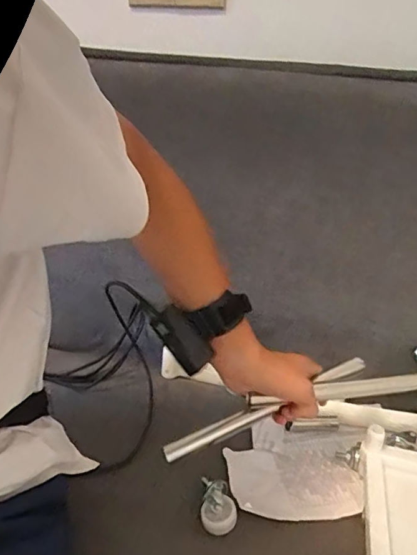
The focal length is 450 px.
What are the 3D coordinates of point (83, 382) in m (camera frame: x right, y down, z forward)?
(-0.194, 0.163, 0.718)

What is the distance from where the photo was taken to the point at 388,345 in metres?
0.68

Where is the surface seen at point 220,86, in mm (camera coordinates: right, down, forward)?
(17, -278, 641)

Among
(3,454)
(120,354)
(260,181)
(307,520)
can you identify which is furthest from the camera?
(120,354)

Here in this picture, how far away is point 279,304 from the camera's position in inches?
27.71

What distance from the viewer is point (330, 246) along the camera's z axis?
66.1 cm

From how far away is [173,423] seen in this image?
2.097 feet

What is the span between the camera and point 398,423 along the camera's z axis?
658 millimetres

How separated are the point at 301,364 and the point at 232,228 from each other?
244 millimetres

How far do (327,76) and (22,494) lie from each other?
0.61m

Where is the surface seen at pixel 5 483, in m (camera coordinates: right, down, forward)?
(-0.168, 0.171, 0.390)

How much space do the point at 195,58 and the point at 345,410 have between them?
56.1 centimetres

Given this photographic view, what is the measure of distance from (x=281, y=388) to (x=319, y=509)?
17.4 cm

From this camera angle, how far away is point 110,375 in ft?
2.40

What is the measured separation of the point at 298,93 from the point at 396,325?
0.36 metres

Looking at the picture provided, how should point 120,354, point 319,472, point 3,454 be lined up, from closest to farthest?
point 3,454, point 319,472, point 120,354

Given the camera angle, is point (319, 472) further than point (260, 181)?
No

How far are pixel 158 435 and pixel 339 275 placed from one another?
33.9cm

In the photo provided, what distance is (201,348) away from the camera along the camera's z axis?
456 mm

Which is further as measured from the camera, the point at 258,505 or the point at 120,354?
the point at 120,354

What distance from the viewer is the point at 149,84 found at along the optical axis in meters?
0.65

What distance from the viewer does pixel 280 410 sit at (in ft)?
1.76

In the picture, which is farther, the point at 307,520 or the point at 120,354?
the point at 120,354
